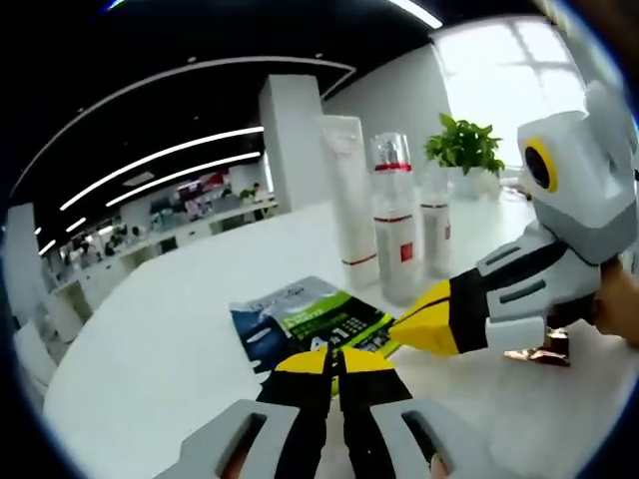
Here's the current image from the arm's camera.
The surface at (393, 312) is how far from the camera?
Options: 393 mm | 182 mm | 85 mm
182 mm

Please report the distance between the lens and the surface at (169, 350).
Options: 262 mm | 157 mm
157 mm

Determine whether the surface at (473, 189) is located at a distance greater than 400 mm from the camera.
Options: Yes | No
Yes

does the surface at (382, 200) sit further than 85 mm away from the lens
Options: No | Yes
Yes

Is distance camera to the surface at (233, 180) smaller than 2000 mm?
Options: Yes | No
No

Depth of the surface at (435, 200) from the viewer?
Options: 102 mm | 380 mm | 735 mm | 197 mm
197 mm

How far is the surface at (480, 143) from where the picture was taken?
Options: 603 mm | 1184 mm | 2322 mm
603 mm

